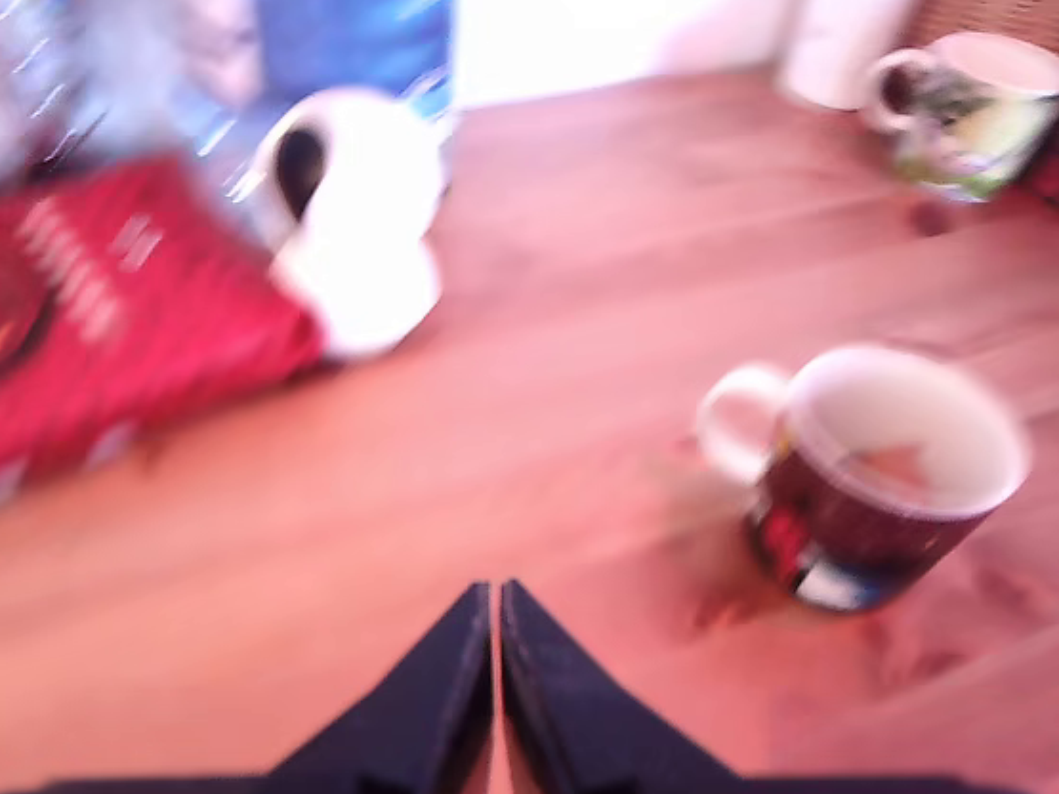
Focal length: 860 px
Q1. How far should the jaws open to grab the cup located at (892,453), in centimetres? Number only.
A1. 9.9

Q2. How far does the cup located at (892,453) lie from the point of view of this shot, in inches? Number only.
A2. 13.7

